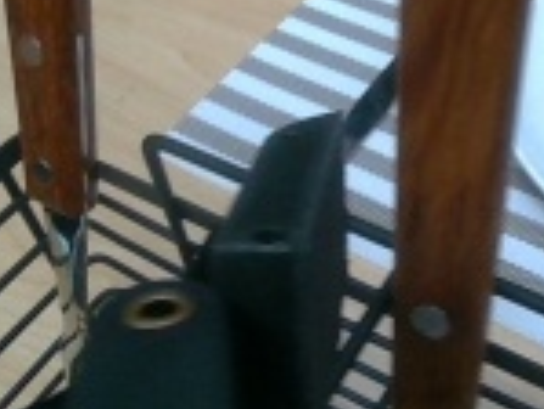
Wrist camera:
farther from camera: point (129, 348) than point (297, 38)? No.
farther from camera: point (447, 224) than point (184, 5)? No.
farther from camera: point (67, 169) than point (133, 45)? No.
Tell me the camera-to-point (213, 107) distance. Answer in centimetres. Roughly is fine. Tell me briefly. The camera is separated from point (213, 107) by 37 cm.
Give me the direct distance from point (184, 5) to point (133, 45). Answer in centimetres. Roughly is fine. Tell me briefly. The Euclidean distance from point (184, 5) to point (133, 45) measures 4 cm.
